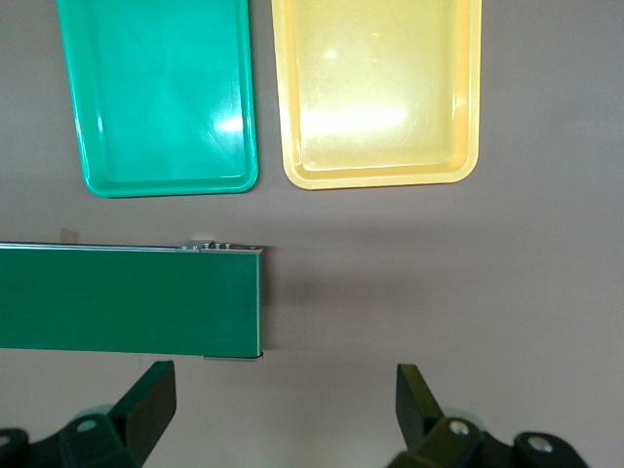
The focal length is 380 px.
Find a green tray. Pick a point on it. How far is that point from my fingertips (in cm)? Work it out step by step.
Where the fingertips would meet: pixel (289, 372), depth ≈ 16.4 cm
Green tray: pixel (159, 68), depth ≈ 52.6 cm
Ahead = object depth - fingertip depth = 52.6 - 16.4 = 36.2 cm
Right of the fingertips ≈ -20.7 cm
Down from the fingertips ≈ -29.4 cm
Total distance = √(ahead² + right² + down²) = √(36.2² + (-20.7)² + (-29.4)²) = 51.0 cm
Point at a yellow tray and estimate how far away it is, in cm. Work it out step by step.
Location: (377, 75)
Opposite edges: (279, 94), (478, 94)
Apparent span = 478 - 279 = 199 px
Actual span ≈ 26.5 cm
Depth = focal length · actual span / apparent span = 380 · 26.5 / 199 = 50.6 cm
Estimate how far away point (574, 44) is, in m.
0.501
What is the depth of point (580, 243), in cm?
54.8
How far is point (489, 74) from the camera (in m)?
0.511
